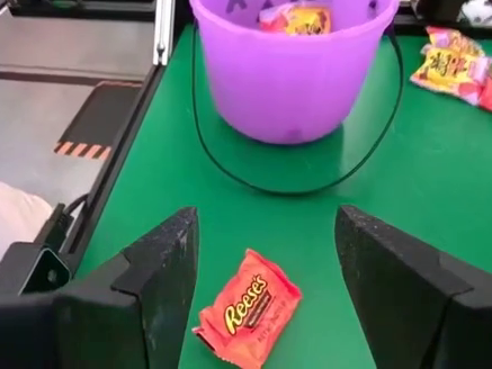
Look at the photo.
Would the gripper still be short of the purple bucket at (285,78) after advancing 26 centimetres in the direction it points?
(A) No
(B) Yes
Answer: (A)
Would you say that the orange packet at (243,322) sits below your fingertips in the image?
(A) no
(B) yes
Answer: (B)
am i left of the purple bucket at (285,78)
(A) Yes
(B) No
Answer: (A)
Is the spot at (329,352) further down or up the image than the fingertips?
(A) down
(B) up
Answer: (A)
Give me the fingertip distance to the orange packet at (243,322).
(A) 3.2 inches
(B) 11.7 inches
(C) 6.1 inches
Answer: (C)
